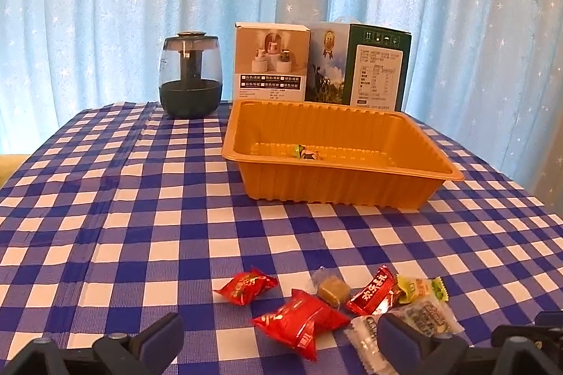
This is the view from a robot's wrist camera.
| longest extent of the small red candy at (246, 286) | 3.7 centimetres |
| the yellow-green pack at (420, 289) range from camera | 27.1 centimetres |
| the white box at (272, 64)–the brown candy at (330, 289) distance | 45.9 centimetres |
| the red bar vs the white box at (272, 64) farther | the white box |
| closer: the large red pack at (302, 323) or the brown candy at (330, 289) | the large red pack |
